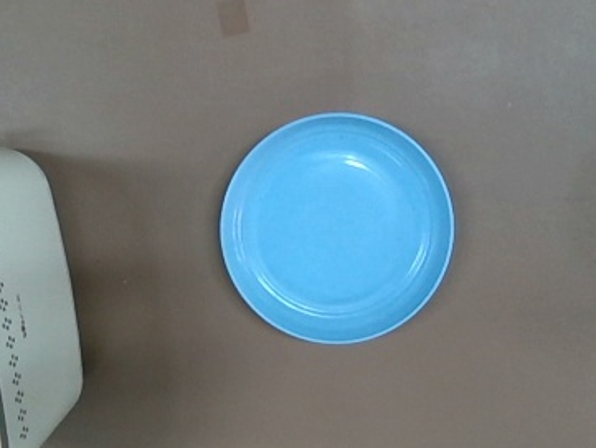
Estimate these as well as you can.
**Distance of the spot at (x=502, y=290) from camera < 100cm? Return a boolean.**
true

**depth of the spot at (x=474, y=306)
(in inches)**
around 22.9in

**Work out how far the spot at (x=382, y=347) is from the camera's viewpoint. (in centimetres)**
around 58.5cm

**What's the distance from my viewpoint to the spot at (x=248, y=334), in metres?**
around 0.582m

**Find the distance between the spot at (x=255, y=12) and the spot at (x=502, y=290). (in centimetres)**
around 32.7cm

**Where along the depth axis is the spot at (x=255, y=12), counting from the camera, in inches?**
around 21.5in

